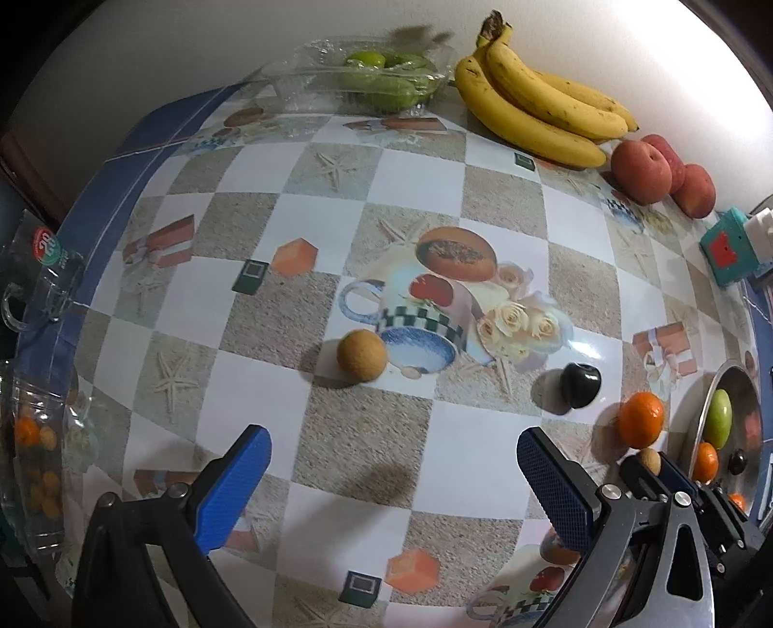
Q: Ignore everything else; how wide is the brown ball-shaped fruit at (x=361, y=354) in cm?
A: 2.6 cm
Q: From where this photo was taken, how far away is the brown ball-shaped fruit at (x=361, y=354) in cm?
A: 14.2 cm
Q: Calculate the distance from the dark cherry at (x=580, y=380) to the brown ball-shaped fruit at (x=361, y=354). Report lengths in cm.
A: 12.2 cm
